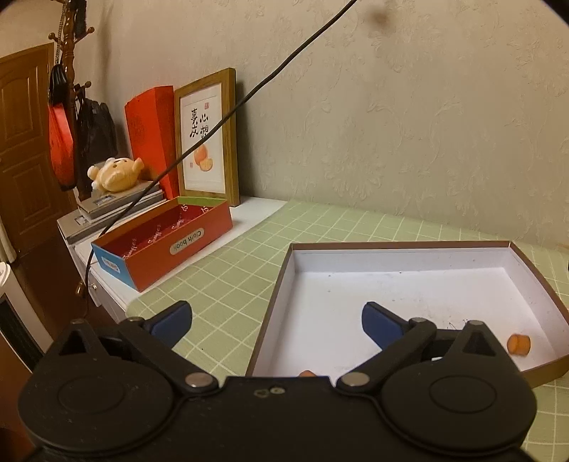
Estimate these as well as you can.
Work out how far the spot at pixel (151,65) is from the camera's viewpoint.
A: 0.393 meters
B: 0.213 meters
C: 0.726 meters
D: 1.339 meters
C: 0.726 meters

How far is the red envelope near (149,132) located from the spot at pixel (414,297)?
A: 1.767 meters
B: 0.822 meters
B: 0.822 meters

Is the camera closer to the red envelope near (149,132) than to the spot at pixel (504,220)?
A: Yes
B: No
B: No

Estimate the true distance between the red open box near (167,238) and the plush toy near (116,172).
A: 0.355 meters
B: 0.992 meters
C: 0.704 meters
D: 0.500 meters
D: 0.500 meters

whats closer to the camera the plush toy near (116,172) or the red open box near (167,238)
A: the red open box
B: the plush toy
A: the red open box

